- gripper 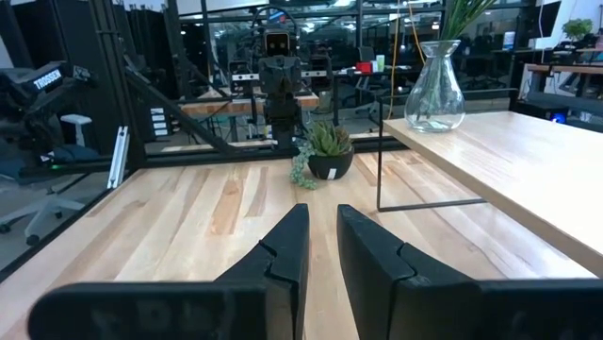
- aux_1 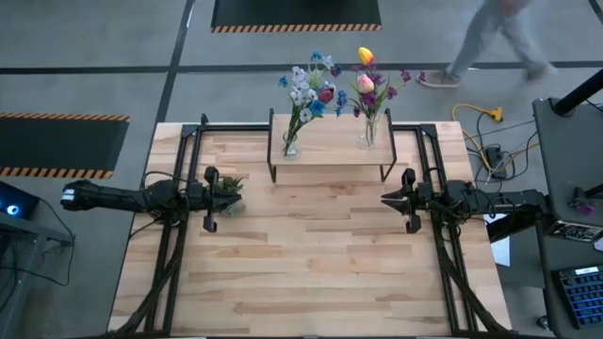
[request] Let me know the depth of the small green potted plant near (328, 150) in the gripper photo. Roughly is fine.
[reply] 57 centimeters
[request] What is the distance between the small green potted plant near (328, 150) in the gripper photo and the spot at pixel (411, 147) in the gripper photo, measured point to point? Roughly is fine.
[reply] 23 centimeters
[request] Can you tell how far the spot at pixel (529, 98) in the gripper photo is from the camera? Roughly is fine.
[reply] 306 centimeters
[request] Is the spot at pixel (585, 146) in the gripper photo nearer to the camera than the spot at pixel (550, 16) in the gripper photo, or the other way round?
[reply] the spot at pixel (585, 146) in the gripper photo
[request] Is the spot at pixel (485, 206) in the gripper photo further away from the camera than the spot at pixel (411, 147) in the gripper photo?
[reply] yep
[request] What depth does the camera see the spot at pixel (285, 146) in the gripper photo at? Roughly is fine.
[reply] 75 centimeters
